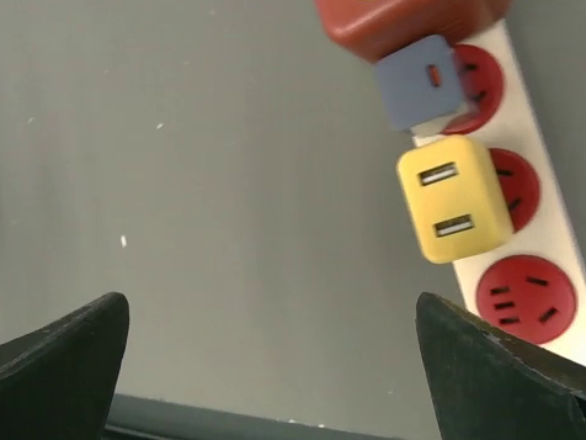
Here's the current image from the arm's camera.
<question>If I'm looking through this camera, how far away is the spot at column 17, row 165, in cm?</question>
<answer>~40.9 centimeters</answer>
<question>how much behind the spot at column 464, row 190 is the spot at column 158, row 216
In cm, please.</question>
<answer>~17.4 centimeters</answer>
<question>Depth reading at the spot at column 307, row 356, in cm?</question>
<answer>~28.1 centimeters</answer>
<question>Which of the two, the spot at column 223, row 232 or the spot at column 504, row 223, is further from the camera?</question>
<answer>the spot at column 223, row 232</answer>
